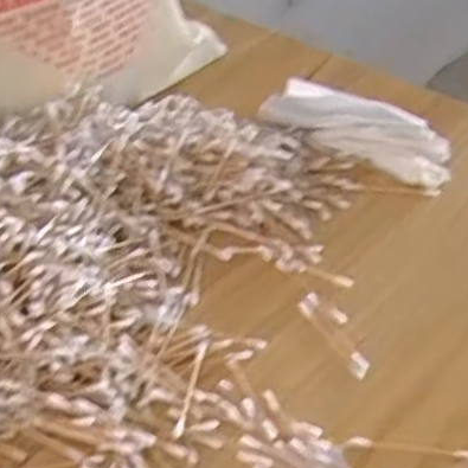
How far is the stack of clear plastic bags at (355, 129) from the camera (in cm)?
70.4
